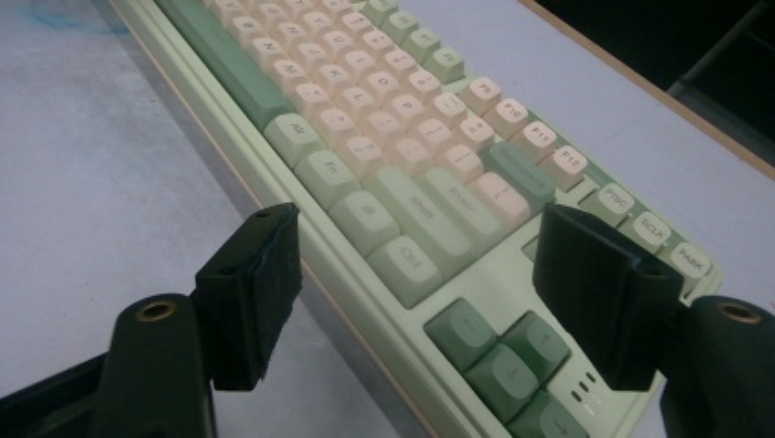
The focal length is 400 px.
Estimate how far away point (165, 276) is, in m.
0.137
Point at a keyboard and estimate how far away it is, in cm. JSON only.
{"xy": [362, 132], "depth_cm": 17.6}
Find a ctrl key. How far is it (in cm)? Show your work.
Pixel: (403, 263)
Endpoints: (386, 244), (427, 296)
Apparent size = sqrt((427 - 386)^2 + (296 - 244)^2) = 66 px
True size ≈ 2.2 cm
Depth = focal length * true size / apparent size = 400 * 2.2 / 66 = 13.3 cm
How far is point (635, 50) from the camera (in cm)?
144.4
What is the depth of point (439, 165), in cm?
17.7
